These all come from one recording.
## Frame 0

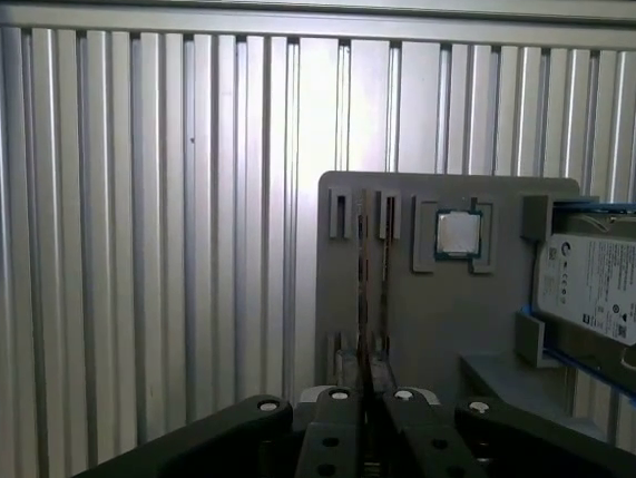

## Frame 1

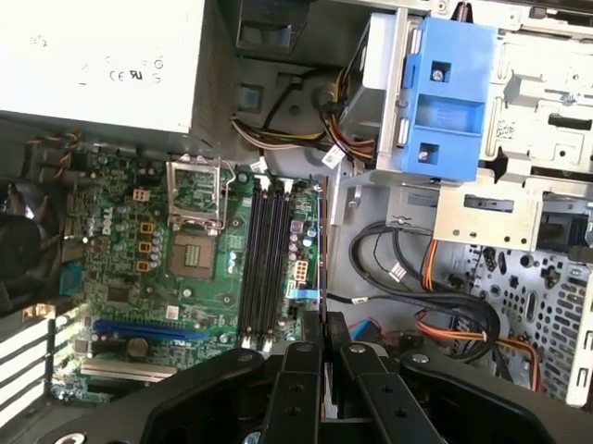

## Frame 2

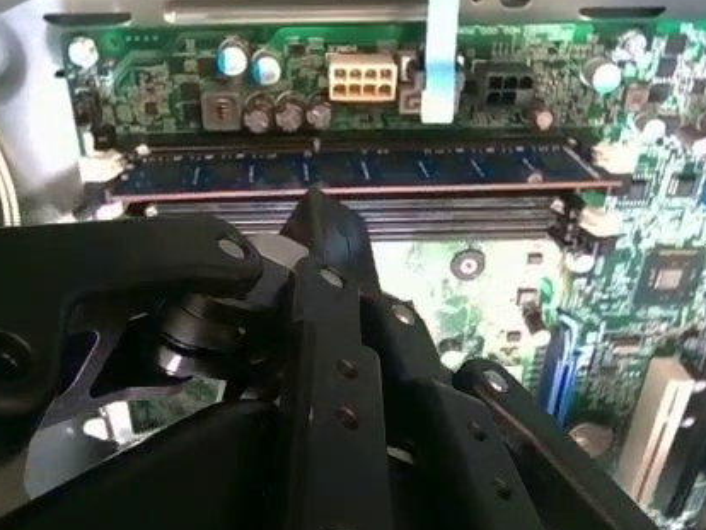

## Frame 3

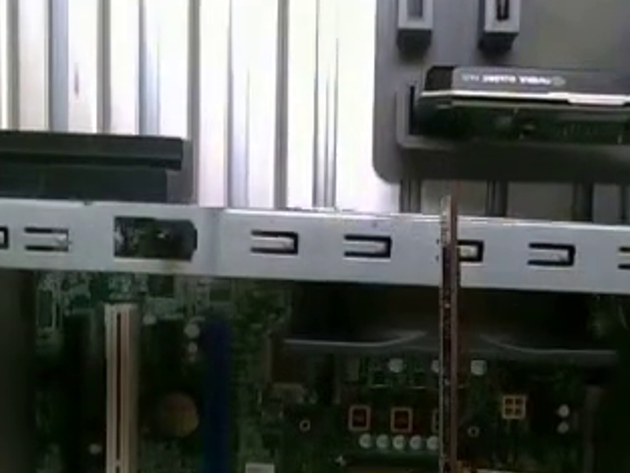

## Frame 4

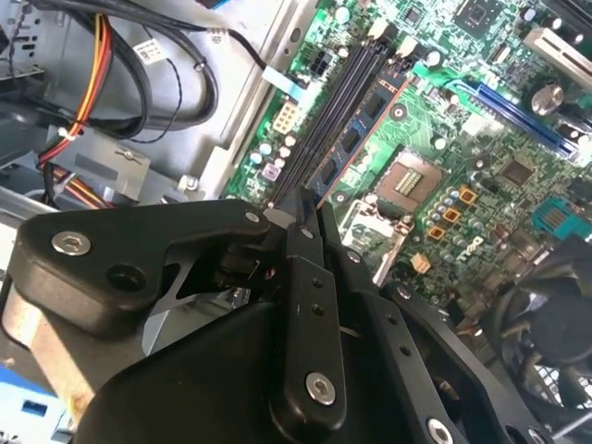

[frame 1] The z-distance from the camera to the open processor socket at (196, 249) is 35 centimetres.
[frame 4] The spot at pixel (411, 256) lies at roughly 31 centimetres from the camera.
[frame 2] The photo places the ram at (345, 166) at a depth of 19 centimetres.
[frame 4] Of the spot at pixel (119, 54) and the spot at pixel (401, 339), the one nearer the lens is the spot at pixel (401, 339).
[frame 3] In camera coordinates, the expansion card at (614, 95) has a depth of 28 centimetres.
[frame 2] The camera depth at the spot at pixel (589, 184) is 18 centimetres.
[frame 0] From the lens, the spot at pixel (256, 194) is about 34 centimetres away.
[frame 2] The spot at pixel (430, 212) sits 21 centimetres from the camera.
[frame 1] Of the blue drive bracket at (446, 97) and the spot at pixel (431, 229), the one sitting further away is the spot at pixel (431, 229).
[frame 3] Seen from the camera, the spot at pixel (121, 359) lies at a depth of 34 centimetres.
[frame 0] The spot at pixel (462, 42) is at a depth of 34 centimetres.
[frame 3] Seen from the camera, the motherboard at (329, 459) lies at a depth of 35 centimetres.
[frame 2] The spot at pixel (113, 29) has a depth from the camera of 18 centimetres.
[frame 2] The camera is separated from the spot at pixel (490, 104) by 19 centimetres.
